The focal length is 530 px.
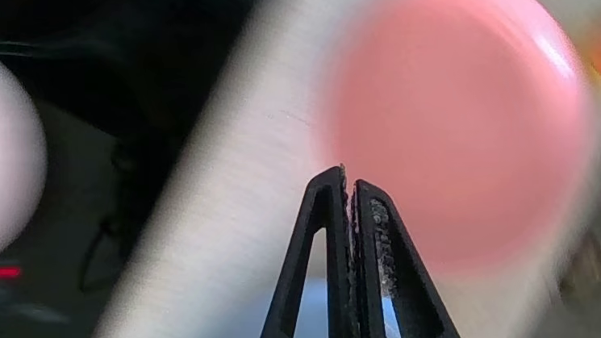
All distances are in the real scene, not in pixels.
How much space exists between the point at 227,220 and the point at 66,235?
101 millimetres

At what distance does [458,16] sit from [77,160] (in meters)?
0.275

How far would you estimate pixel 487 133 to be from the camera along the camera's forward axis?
0.390 m

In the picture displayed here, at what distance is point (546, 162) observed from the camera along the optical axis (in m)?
0.395

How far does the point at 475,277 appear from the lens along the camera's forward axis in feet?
1.259

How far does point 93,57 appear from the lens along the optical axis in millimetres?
326

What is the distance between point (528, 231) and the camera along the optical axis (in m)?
0.381

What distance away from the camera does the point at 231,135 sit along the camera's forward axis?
1.138 feet

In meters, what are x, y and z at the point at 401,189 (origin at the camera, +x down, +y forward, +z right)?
(0.015, 0.368, 0.070)

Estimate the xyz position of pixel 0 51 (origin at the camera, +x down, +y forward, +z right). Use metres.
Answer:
(-0.069, 0.311, -0.177)

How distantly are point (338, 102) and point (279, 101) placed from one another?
0.040m

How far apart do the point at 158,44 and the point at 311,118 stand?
10.9 centimetres

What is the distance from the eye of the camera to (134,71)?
1.087 feet

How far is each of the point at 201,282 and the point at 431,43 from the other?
0.750 ft

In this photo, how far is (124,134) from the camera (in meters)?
0.330

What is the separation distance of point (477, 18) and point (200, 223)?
24.2 centimetres

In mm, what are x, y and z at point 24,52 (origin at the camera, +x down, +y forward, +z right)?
(-69, 316, -165)

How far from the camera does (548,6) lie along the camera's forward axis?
404 mm
